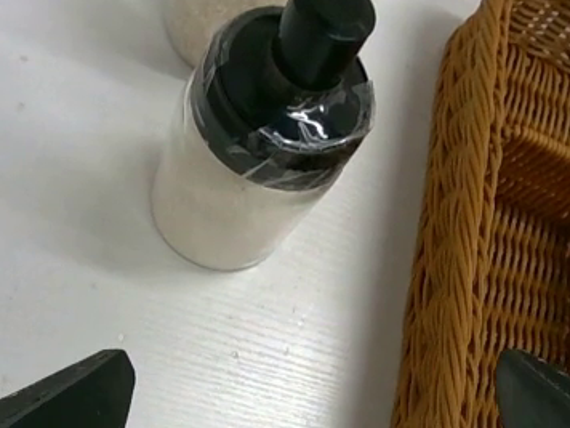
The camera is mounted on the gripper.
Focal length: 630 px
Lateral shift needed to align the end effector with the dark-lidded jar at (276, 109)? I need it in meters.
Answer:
Seen from the wrist camera, the dark-lidded jar at (276, 109) is offset from the fingertips by 0.012 m to the left.
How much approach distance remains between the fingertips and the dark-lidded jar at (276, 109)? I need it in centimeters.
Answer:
The gripper's remaining advance to be level with the dark-lidded jar at (276, 109) is 8.2 cm.
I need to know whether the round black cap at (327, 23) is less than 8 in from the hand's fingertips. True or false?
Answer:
true
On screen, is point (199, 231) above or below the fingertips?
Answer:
Point (199, 231) appears above the fingertips in the image.
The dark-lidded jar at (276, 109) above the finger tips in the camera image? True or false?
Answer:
True.
